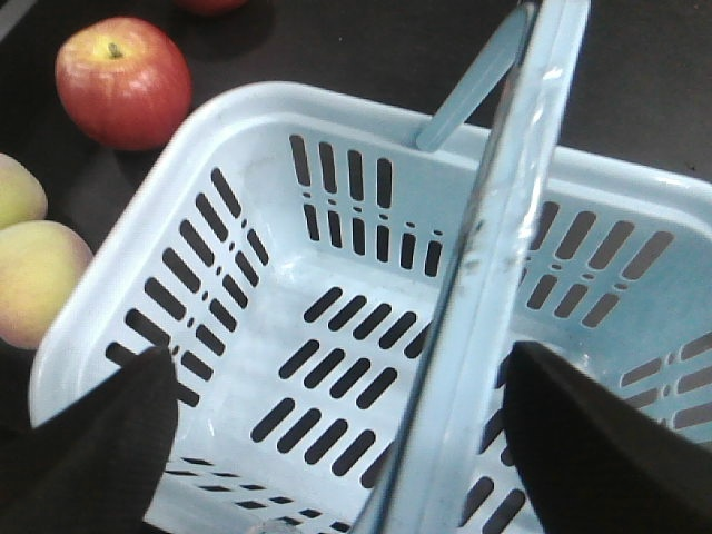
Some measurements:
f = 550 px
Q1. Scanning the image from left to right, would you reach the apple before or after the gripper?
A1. Before

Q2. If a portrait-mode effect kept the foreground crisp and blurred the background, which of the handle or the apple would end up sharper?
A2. The handle

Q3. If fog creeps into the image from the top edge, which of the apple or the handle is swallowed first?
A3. The apple

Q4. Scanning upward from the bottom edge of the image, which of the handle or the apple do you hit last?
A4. The apple

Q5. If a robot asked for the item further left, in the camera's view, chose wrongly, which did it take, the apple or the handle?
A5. The handle

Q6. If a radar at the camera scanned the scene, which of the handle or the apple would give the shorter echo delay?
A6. The handle

